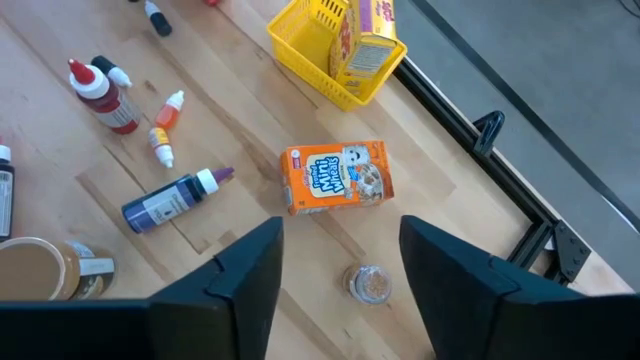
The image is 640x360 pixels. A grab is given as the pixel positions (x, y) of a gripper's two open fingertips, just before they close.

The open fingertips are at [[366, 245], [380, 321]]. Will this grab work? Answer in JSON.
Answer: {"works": true}

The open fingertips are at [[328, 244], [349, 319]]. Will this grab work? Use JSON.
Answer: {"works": false, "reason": "slips"}

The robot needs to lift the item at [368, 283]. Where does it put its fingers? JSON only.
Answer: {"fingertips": [[362, 312], [369, 257]]}

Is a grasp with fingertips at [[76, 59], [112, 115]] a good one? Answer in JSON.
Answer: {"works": true}

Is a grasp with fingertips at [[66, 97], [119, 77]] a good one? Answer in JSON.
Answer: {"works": true}

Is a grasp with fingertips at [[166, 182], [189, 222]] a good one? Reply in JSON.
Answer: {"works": true}

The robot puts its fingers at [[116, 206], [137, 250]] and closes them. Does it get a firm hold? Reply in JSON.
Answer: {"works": false, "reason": "slips"}

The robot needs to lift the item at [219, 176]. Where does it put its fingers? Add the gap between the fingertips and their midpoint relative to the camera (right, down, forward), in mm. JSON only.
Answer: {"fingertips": [[173, 176], [197, 217]], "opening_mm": 54, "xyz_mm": [-150, 22, 366]}

